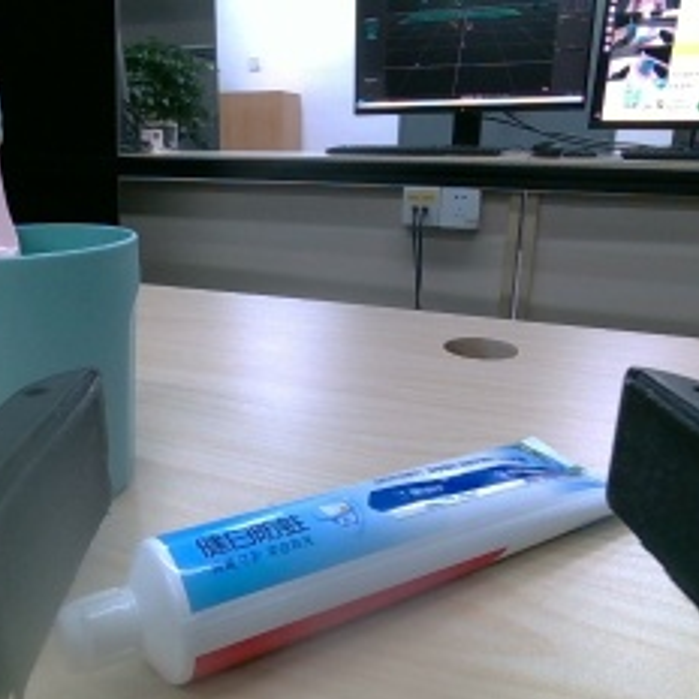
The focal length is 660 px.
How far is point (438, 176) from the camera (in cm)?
115.5
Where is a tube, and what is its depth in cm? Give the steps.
Position in the image: (344, 549)
Edge pixels: (307, 496), (355, 620)
Apparent size = √((355 - 307)² + (620 - 496)²) = 133 px
True size ≈ 3.8 cm
Depth = focal length × true size / apparent size = 660 × 3.8 / 133 = 18.9 cm
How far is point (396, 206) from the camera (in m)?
1.462
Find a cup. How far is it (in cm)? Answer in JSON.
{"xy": [22, 323], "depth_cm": 21.3}
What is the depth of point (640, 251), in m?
1.338
